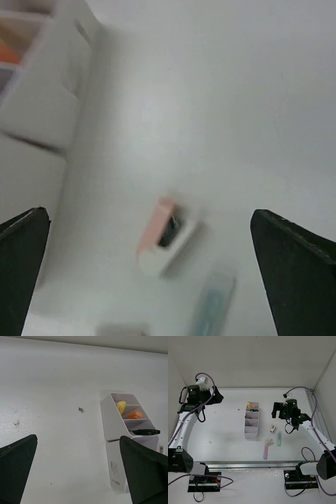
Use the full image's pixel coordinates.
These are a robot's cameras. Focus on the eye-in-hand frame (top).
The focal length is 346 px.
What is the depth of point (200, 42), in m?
0.339
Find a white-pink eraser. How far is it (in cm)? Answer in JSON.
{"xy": [166, 235], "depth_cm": 30.5}
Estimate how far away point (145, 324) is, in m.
0.322
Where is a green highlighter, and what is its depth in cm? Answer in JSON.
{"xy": [205, 327], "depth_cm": 30.1}
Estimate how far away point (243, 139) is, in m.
0.321
